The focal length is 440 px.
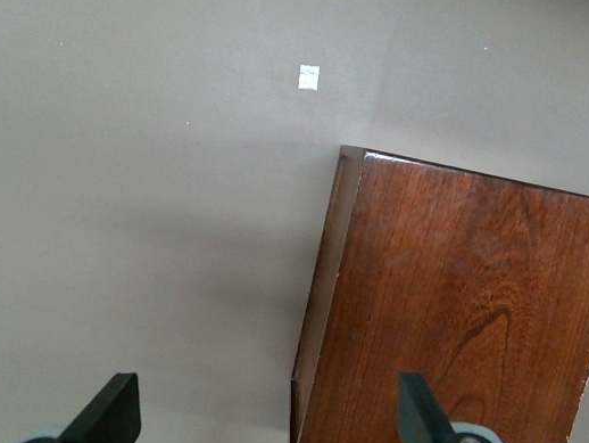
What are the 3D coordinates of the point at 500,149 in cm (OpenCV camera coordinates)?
(27.5, -9.6, 58.1)

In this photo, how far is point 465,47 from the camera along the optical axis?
1.828 feet

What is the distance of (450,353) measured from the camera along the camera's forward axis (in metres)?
0.405

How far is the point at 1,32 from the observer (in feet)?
1.804

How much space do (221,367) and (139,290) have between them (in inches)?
6.27

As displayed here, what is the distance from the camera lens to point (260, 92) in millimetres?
566

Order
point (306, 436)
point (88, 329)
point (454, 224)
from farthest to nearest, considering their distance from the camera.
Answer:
point (88, 329), point (306, 436), point (454, 224)

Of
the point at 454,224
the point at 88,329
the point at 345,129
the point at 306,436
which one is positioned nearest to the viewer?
the point at 454,224

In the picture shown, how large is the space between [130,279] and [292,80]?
34.8 centimetres

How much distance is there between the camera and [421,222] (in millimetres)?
382

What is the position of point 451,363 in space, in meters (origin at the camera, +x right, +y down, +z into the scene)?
(0.146, 0.132, 0.407)

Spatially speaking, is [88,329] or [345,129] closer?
[345,129]

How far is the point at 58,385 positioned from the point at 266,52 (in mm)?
552

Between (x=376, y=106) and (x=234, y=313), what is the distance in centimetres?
34.1

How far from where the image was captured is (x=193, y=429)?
2.142 feet

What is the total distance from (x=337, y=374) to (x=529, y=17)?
49.7 cm

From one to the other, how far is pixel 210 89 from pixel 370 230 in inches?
12.09

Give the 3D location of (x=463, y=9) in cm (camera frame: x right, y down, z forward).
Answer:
(21.3, -26.7, 54.8)

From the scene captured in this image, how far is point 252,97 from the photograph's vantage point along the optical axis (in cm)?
56.6

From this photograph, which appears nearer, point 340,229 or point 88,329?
point 340,229

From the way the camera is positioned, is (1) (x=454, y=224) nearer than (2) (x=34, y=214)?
Yes

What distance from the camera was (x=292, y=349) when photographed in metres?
0.630

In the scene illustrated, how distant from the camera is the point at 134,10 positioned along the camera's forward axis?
54.6cm
